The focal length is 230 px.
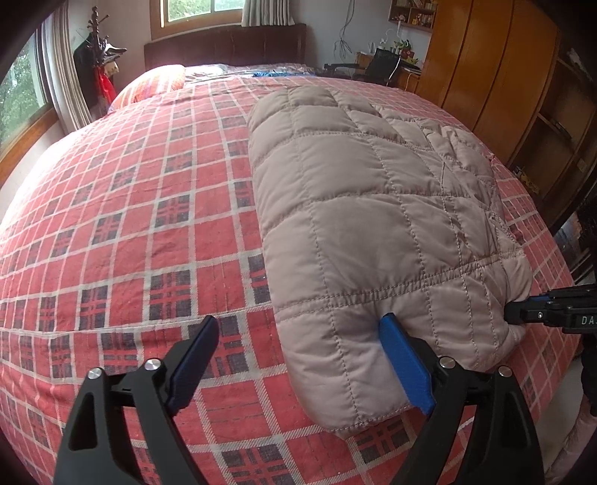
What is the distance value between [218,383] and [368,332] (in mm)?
113

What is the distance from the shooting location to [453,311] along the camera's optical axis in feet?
0.357

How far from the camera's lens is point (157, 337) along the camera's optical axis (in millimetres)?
151

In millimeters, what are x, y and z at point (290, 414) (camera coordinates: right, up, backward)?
(-5, -112, -132)

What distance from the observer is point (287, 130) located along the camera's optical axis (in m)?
0.167

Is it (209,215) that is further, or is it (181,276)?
(209,215)

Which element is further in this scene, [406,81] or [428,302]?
[406,81]

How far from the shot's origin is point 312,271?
11.9cm

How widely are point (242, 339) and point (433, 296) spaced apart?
13.4 cm

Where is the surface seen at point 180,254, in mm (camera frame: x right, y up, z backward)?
(-110, 0, -194)

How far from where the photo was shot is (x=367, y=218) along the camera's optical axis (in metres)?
0.125

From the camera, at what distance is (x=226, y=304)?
0.173m

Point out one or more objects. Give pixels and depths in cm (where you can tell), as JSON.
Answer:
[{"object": "red plaid bedspread", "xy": [130, 224], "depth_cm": 20.8}, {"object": "pillow", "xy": [156, 84], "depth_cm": 87.3}, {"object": "beige quilted jacket", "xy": [373, 209], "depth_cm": 12.8}, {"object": "wooden wardrobe", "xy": [496, 82]}]

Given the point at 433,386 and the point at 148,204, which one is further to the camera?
the point at 148,204

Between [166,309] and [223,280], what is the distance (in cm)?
5.6

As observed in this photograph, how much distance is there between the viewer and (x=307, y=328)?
11.1 cm

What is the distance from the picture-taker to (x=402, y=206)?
0.130m

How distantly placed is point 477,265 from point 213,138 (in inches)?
14.25
